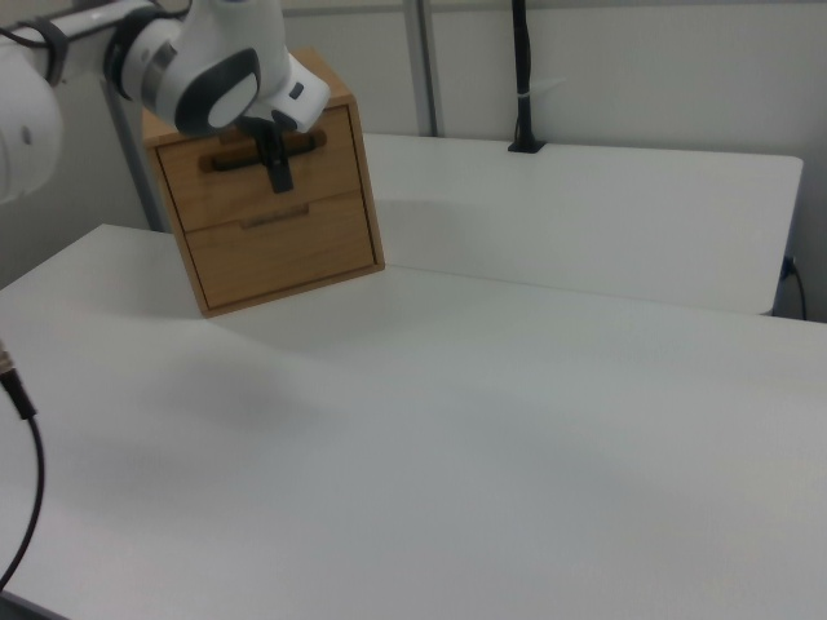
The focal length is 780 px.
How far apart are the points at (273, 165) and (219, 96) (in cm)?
20.2
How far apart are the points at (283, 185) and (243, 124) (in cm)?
10.0
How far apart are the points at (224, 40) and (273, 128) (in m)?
0.192
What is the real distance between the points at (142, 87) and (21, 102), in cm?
20.0
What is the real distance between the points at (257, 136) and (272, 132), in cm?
1.9
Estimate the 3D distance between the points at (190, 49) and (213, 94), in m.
0.048
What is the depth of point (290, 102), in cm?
90.5
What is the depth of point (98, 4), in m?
0.798
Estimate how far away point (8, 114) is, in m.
0.599
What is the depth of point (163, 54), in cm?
78.3
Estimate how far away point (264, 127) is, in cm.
96.2
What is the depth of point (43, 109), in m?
0.626
